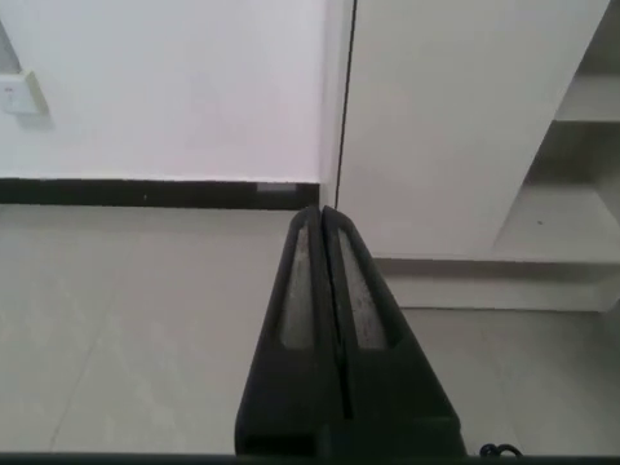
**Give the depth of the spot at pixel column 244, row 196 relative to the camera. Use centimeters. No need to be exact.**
74 cm.

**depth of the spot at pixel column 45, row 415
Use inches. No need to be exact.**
19 in.

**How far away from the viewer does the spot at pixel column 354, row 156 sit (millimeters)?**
442 mm.

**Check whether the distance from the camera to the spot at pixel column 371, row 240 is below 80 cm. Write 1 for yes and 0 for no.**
1

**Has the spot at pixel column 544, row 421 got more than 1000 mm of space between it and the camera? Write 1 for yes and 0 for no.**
0

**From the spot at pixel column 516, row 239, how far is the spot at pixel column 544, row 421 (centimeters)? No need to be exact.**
23 cm.

